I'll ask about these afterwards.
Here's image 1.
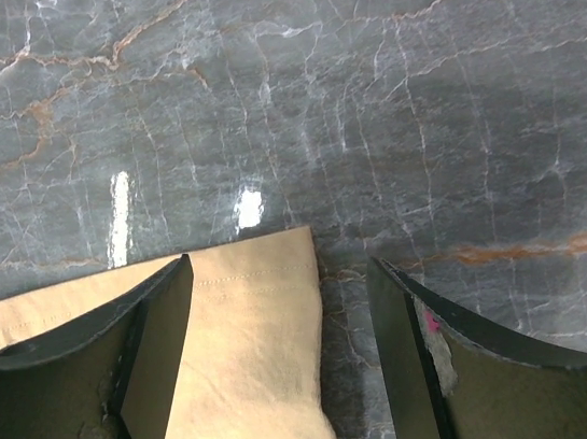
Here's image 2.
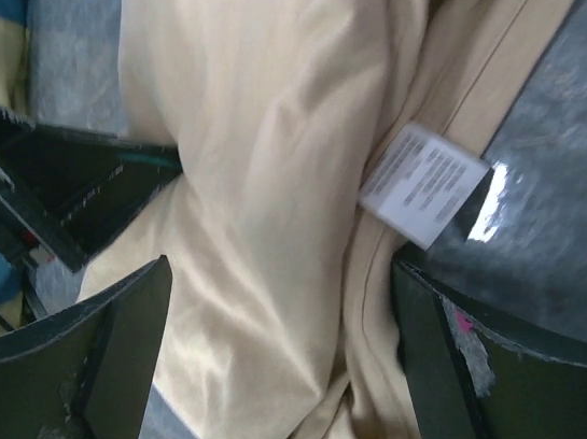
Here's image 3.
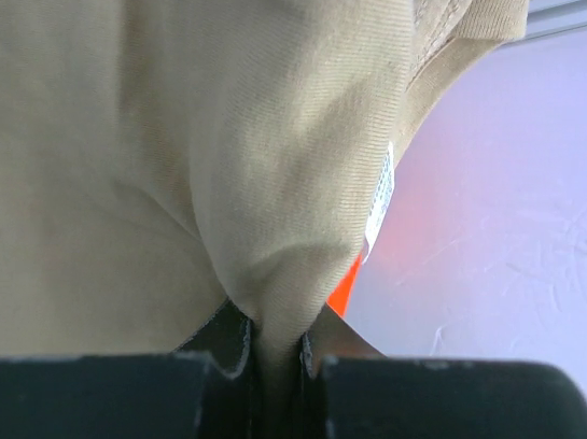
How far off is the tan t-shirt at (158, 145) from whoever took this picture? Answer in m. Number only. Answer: 0.141
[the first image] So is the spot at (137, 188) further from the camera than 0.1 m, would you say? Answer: yes
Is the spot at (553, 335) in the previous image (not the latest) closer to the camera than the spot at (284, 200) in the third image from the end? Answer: yes
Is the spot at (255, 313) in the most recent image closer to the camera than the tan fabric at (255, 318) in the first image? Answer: yes
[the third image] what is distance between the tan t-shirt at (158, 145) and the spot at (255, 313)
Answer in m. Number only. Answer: 0.077
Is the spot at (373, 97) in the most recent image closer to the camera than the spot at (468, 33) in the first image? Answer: yes
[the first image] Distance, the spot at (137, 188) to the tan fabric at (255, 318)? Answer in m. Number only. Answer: 0.074
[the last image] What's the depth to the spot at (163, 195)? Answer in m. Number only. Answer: 0.150
